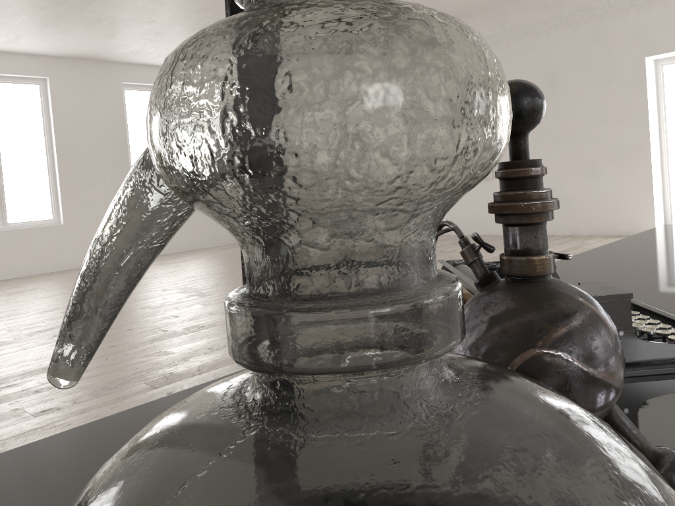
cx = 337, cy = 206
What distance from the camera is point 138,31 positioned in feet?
30.4

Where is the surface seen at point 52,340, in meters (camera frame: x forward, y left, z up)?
(4.97, 2.43, -1.15)

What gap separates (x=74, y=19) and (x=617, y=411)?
370 inches

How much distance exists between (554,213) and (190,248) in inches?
284

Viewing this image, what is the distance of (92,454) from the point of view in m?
0.58

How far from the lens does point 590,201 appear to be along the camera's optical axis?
9.14m

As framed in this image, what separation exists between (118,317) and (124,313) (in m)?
0.18

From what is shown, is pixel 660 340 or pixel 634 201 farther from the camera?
pixel 634 201

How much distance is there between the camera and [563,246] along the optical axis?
26.8 feet

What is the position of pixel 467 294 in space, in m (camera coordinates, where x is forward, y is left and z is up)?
(0.96, -0.21, -0.14)

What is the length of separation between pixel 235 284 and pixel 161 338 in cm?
244

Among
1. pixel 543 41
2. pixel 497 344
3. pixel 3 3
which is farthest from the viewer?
pixel 543 41

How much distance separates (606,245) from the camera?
5.70 ft

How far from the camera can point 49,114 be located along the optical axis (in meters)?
10.5

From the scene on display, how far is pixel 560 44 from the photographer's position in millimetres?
9258

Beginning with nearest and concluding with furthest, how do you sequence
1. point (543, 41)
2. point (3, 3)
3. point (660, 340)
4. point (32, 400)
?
point (660, 340) → point (32, 400) → point (3, 3) → point (543, 41)

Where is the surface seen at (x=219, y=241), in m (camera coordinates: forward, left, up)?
(12.75, 2.59, -0.77)

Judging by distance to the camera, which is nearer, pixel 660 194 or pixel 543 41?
pixel 660 194

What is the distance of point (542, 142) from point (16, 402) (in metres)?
8.41

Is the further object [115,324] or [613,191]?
[613,191]

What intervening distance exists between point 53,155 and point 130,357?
24.6 ft

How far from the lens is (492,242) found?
369 inches

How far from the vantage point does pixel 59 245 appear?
409 inches
